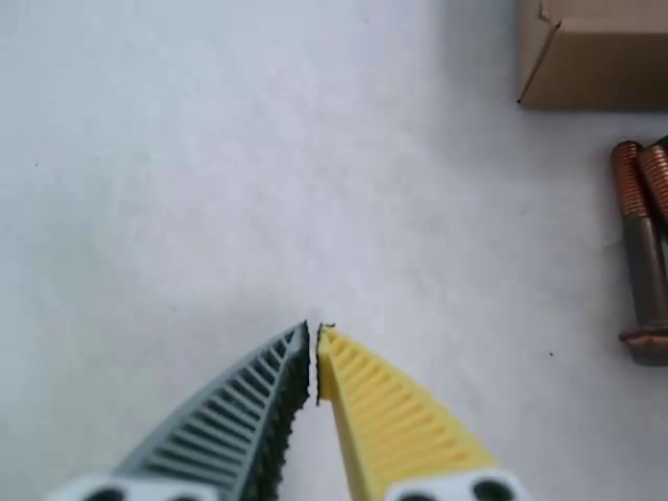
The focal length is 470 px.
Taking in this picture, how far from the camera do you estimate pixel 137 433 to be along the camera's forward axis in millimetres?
183

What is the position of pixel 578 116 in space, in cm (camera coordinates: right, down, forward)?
(9.7, -5.3, 18.7)

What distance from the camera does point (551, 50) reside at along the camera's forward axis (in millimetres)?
160

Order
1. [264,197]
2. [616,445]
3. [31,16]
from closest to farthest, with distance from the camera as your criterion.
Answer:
[616,445]
[264,197]
[31,16]

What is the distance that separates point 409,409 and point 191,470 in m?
0.043

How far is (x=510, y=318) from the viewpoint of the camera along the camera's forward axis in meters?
0.167

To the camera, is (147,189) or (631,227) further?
(147,189)

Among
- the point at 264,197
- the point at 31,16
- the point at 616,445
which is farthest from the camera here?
the point at 31,16

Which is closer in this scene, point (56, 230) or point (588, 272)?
point (588, 272)

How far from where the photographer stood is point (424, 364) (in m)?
0.168

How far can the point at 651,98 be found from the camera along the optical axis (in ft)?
0.578

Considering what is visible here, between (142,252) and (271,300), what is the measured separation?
6.6cm

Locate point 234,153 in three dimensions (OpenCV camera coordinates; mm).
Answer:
(-45, -44, 216)

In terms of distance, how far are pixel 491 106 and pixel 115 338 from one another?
0.184 meters

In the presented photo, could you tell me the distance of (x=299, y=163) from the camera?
207mm

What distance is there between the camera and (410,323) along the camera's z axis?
17.4cm

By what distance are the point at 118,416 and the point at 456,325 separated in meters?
0.135

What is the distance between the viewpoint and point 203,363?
18.6cm

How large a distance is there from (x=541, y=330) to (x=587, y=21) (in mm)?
102

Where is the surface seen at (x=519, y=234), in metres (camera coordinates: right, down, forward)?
(0.069, -0.006, 0.177)

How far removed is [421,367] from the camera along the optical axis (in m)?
0.168

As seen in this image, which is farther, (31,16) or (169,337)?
(31,16)

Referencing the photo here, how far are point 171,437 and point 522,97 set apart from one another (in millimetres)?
174
